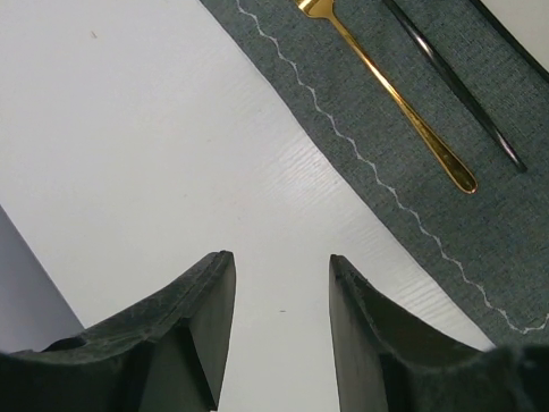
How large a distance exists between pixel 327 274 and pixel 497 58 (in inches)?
7.27

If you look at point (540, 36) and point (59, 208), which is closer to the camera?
point (540, 36)

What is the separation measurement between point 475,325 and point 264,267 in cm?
16.0

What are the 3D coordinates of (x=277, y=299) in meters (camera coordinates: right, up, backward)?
(0.003, -0.074, -0.353)

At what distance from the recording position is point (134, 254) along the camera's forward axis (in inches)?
15.65

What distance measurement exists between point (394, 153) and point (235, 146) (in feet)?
0.39

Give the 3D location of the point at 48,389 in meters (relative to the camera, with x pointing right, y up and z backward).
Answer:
(-0.024, -0.019, -0.047)

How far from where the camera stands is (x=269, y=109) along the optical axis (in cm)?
32.7

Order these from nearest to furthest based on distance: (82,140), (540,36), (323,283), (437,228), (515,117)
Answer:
(540,36), (515,117), (437,228), (323,283), (82,140)

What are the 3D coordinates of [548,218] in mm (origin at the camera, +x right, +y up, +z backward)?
(173, -8, -271)

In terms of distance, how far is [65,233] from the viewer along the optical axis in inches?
16.64

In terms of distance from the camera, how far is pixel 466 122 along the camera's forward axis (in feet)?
0.92

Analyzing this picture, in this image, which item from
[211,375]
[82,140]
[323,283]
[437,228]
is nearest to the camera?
[211,375]

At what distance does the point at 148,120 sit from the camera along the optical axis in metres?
0.37

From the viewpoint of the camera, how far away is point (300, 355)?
355 mm

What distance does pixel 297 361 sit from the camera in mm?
357

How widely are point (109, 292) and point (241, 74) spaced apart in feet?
0.77

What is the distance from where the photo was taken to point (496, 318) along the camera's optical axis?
29.3cm

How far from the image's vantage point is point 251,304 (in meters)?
0.36

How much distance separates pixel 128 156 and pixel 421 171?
0.24 meters

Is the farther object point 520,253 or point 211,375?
point 520,253

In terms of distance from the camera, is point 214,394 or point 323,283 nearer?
point 214,394

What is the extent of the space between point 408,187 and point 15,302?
39.9 centimetres
